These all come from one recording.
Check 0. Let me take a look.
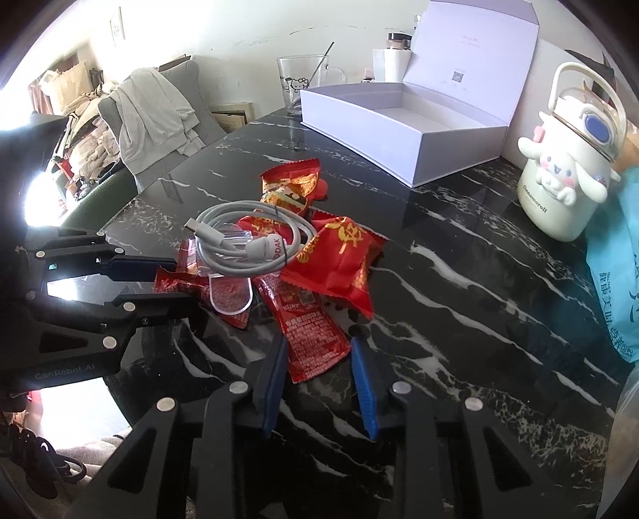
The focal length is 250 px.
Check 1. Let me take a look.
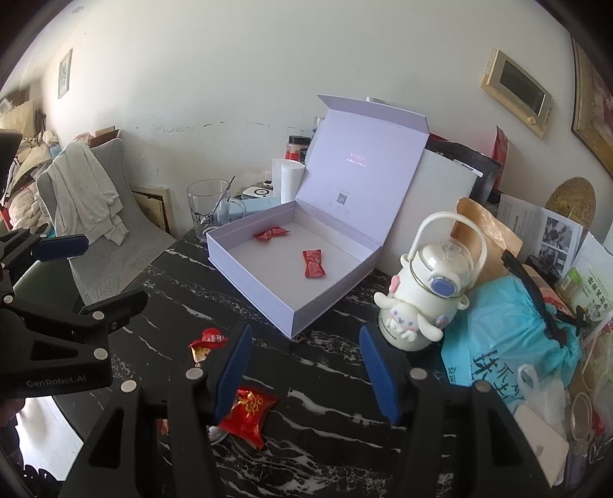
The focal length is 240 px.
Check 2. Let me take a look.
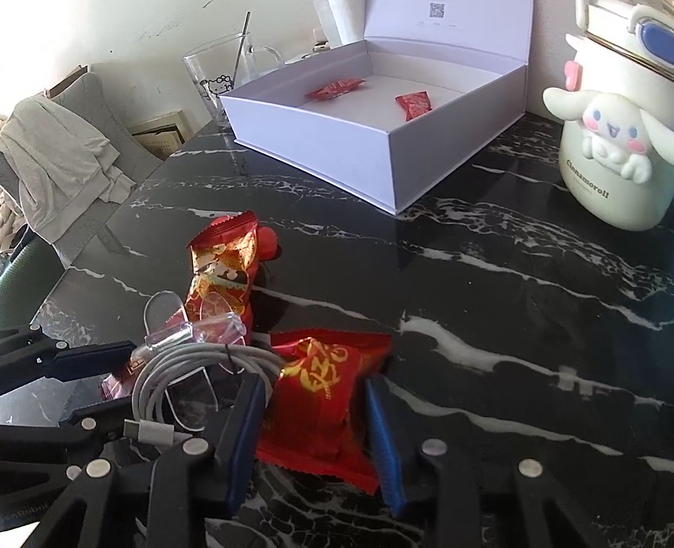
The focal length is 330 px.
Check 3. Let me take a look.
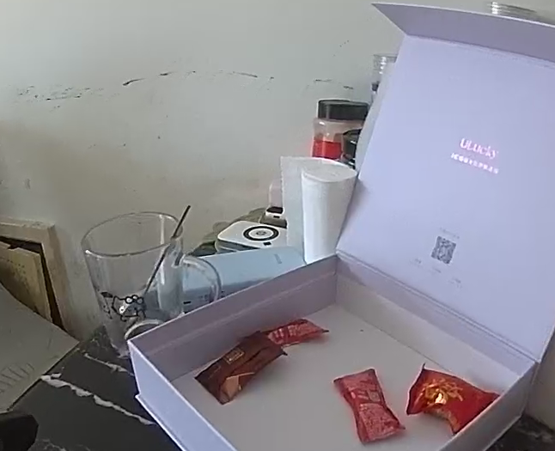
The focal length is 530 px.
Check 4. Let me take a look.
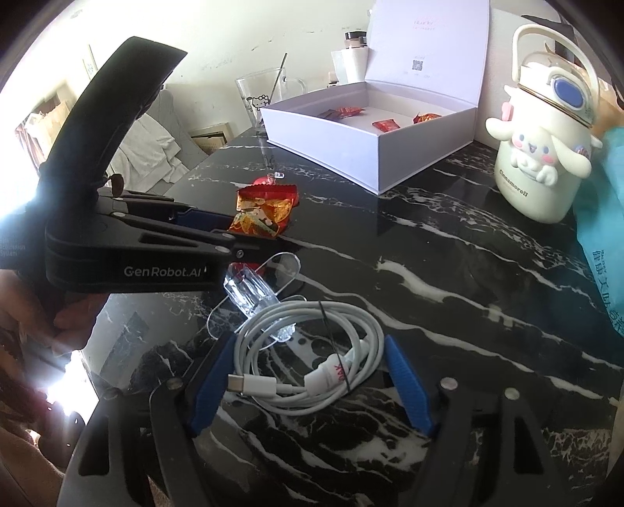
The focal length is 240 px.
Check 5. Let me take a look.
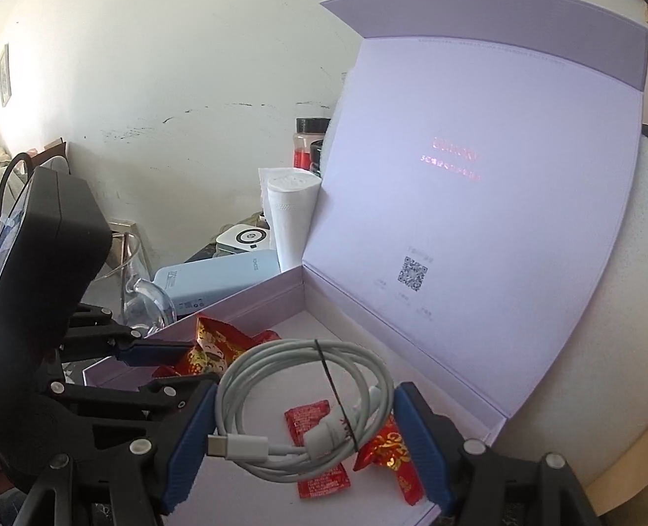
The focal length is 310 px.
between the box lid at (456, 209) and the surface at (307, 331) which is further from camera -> surface at (307, 331)
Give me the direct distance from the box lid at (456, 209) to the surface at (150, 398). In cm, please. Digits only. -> 19.9
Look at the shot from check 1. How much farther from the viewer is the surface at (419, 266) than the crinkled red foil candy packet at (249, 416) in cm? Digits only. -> 5.2
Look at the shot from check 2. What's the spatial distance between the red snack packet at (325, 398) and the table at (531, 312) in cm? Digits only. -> 11.6
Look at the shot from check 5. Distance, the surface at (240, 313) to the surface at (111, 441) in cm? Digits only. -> 17.9
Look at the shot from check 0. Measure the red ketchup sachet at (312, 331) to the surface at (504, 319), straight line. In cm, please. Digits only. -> 13.0
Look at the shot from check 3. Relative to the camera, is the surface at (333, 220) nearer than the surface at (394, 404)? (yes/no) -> No
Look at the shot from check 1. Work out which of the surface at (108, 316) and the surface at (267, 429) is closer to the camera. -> surface at (108, 316)
